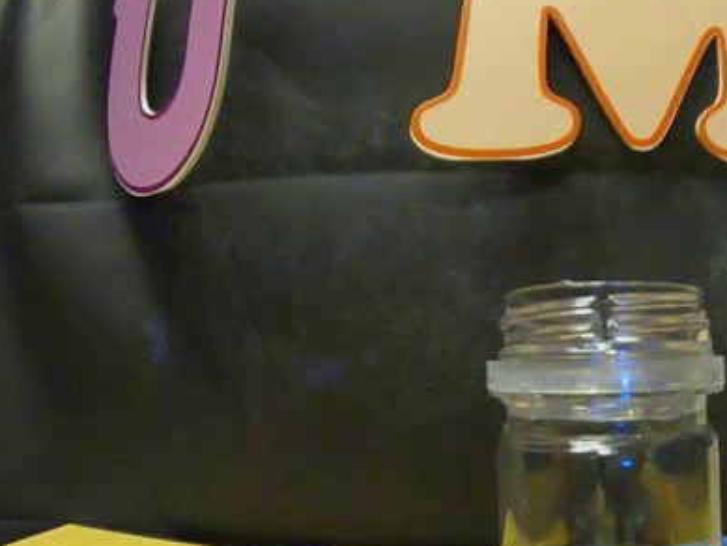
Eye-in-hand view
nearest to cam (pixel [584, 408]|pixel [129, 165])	pixel [584, 408]
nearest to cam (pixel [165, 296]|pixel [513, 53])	pixel [513, 53]
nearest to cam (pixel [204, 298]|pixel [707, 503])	pixel [707, 503]
